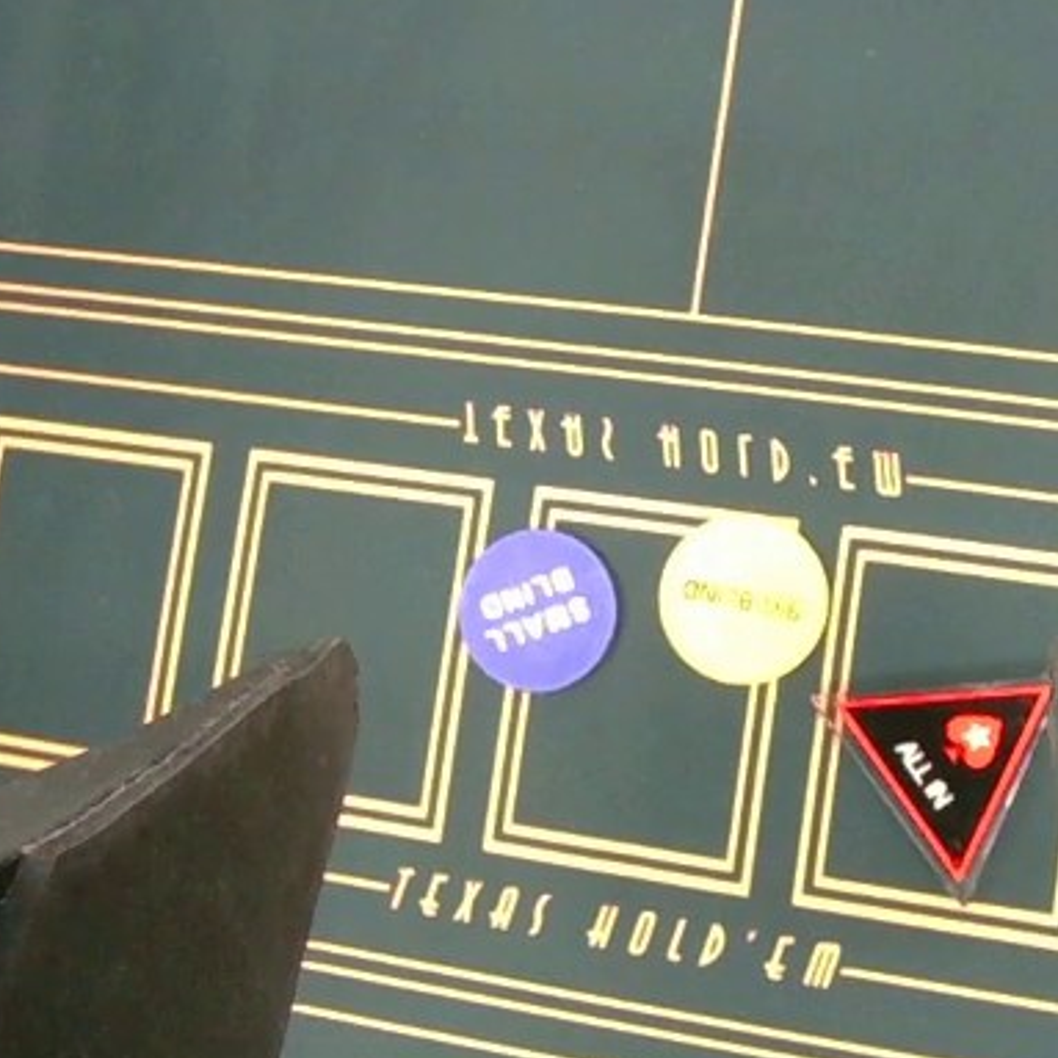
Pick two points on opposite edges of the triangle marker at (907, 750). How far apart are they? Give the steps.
Actual size: about 5.2 cm
Endpoints: (836, 720), (1011, 795)
Size in the image = sqrt((1011 - 836)^2 + (795 - 720)^2) = 190 px
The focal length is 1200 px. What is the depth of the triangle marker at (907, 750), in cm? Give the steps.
Depth = focal length * actual size / size in the image = 1200 * 5.2 / 190 = 32.8 cm
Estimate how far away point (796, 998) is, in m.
0.336
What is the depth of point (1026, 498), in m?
0.338
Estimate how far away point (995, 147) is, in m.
0.347
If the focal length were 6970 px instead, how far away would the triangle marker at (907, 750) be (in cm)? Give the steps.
Depth = focal length * actual size / size in the image = 6970 * 5.2 / 190 = 190.8 cm
